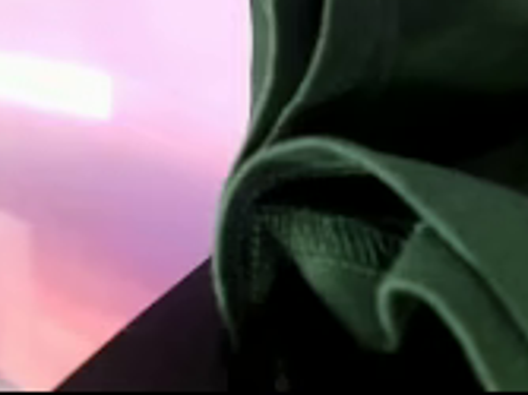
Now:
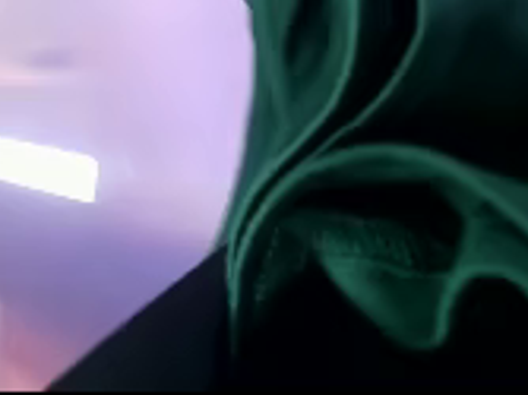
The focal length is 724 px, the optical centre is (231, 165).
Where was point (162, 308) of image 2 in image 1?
on the gripper
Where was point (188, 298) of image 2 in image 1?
on the gripper
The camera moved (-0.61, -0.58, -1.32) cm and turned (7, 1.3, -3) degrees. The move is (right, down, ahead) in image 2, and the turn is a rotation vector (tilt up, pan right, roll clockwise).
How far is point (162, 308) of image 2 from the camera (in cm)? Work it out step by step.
Match in image 1: it moves with the camera, so can't triangulate
Depth: about 12.5 cm
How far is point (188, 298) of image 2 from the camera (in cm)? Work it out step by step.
Match in image 1: it moves with the camera, so can't triangulate
Depth: about 12.9 cm
